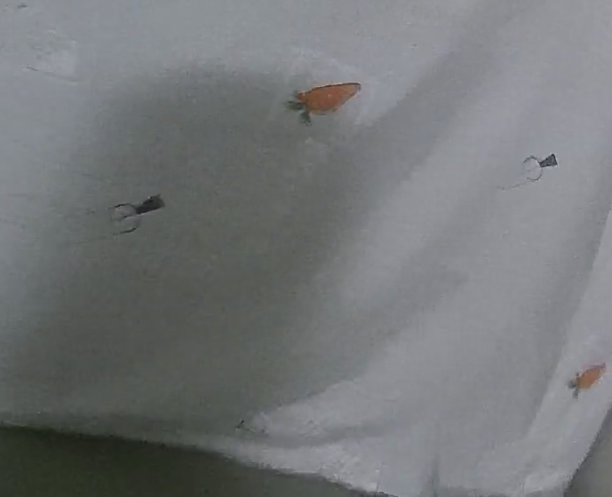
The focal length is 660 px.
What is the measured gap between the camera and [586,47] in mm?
726

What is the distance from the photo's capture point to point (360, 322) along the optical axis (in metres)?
0.74

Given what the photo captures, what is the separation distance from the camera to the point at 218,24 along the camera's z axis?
0.61 m

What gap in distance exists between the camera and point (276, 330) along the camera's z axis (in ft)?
2.34

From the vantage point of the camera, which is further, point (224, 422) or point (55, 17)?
point (224, 422)

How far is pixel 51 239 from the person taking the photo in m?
0.60

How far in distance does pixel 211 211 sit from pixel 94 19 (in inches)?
8.69

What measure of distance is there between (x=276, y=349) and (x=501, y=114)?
0.37 metres

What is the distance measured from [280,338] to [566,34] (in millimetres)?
494

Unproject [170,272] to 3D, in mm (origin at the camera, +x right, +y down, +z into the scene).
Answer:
(-134, 23, 654)

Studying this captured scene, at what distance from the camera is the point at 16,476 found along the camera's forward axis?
1.981 ft

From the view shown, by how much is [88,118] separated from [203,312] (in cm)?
23.1

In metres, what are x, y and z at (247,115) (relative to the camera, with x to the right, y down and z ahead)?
(-0.053, -0.130, 0.642)

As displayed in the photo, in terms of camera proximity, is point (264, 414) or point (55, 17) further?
point (264, 414)

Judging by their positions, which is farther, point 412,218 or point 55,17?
point 412,218

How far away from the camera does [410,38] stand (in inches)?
26.42

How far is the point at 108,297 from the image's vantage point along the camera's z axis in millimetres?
641

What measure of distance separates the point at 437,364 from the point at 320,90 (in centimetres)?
34.1

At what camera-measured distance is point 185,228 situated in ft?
2.12

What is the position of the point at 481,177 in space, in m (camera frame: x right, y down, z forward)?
(0.199, -0.084, 0.730)

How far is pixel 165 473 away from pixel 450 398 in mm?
352
